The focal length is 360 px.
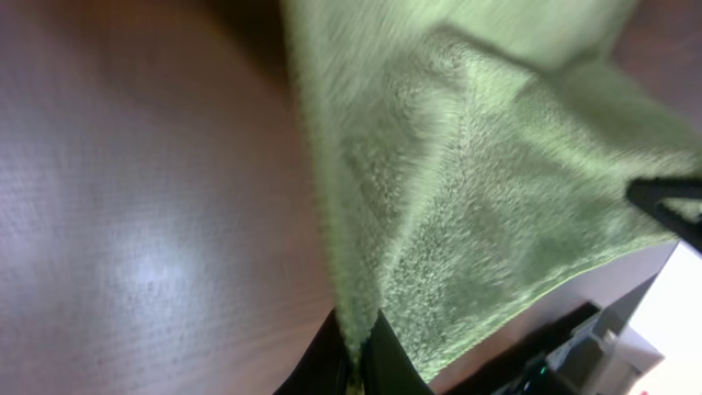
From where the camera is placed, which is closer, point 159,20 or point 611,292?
point 159,20

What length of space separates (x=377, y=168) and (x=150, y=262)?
0.115 meters

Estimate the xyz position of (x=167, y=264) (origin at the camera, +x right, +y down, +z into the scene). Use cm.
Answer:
(-8.5, 3.0, 16.2)

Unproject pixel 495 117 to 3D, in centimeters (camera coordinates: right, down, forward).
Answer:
(8.6, -4.9, 21.6)

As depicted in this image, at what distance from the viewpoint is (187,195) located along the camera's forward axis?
15.2 centimetres

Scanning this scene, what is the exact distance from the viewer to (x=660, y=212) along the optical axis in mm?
200

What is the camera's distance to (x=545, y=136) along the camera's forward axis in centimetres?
21.8

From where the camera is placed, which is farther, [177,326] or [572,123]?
[572,123]

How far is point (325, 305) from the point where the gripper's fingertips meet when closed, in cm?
14.3

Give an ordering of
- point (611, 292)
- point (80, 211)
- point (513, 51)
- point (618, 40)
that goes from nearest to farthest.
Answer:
point (80, 211) → point (513, 51) → point (618, 40) → point (611, 292)

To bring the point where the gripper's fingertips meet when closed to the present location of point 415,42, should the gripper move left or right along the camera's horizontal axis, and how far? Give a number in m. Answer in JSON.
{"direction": "right", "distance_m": 0.030}

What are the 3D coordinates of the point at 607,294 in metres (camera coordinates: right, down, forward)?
(0.466, 0.176, 0.647)

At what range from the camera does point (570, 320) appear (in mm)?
557

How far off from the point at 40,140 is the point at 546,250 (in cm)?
26.8

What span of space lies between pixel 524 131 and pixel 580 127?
0.102 feet

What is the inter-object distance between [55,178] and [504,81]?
0.217 m

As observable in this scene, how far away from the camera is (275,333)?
22.1cm

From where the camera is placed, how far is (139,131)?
0.433ft

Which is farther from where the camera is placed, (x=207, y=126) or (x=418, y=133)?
(x=418, y=133)

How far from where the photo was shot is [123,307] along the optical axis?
15.9 centimetres

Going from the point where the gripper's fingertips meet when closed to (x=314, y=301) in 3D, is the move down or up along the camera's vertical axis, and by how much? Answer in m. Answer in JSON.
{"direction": "down", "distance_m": 0.031}

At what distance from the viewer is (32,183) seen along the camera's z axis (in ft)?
0.399

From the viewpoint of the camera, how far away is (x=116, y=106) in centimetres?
12.5

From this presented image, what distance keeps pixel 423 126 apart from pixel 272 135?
0.263ft

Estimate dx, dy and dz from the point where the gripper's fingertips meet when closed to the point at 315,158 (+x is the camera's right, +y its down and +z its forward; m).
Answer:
(-0.017, -0.053, 0.074)

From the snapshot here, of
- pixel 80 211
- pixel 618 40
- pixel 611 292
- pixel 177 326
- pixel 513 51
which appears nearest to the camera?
pixel 80 211

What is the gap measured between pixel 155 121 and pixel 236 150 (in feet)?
0.109
